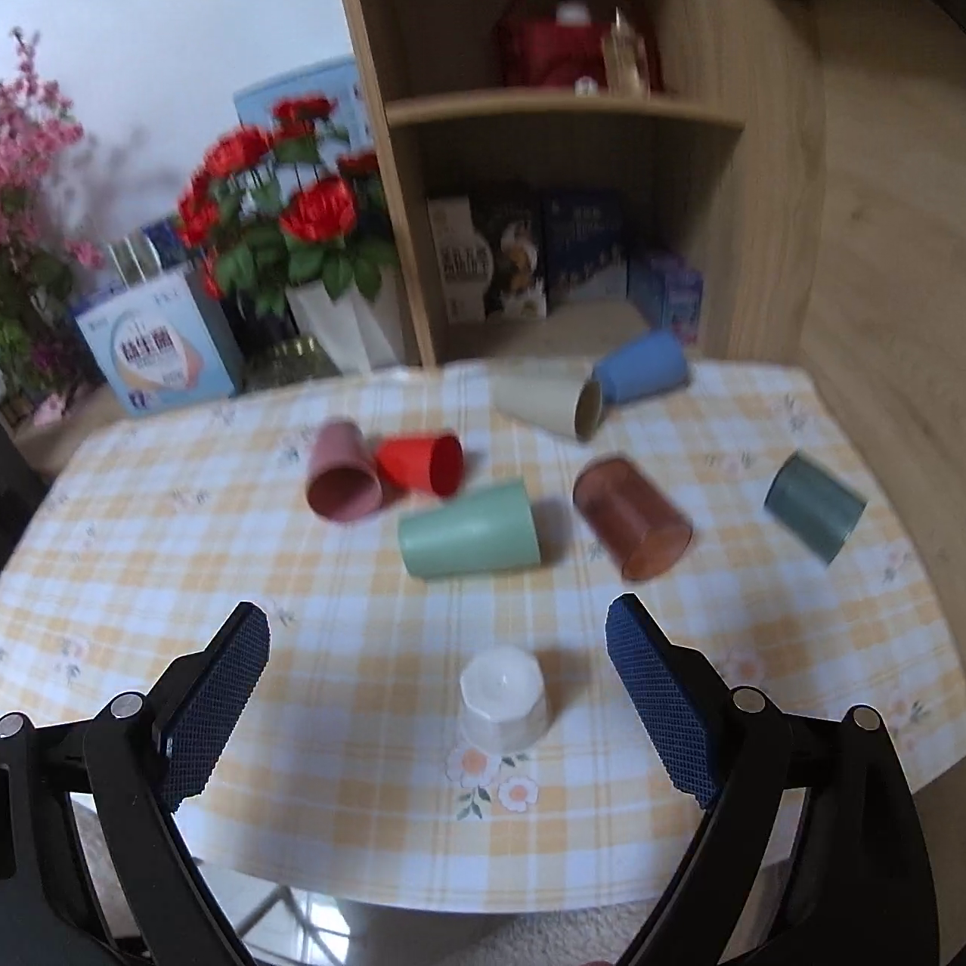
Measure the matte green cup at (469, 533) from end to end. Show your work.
True size ~ 10.3 cm
Edge pixels: (400, 548), (533, 521)
Size in pixels = sqrt((533 - 400)**2 + (548 - 521)**2) = 136 px
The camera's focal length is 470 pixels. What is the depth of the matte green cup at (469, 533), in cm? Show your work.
Depth = focal length * true size / size in pixels = 470 * 10.3 / 136 = 35.6 cm
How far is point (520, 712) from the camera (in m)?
0.24
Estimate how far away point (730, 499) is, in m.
0.39
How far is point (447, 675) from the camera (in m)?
0.32
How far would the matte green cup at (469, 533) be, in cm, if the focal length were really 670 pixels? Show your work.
Depth = focal length * true size / size in pixels = 670 * 10.3 / 136 = 50.7 cm
